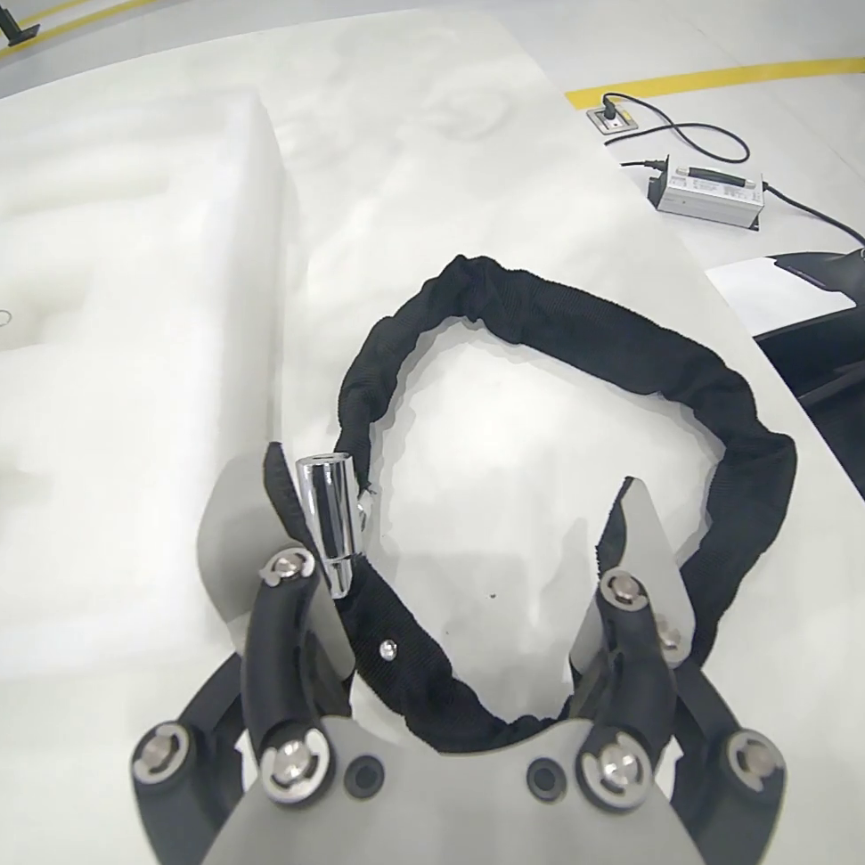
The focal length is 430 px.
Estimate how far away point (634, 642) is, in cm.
8.2
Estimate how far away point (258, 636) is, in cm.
7.9
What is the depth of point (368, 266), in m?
0.238
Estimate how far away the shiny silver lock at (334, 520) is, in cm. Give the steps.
True span ≈ 4.7 cm
Endpoints: (321, 454), (349, 591)
Span in pixels = √((349 - 321)² + (591 - 454)²) = 140 px
Distance = focal length · true span / span in pixels = 430 · 4.7 / 140 = 14.4 cm
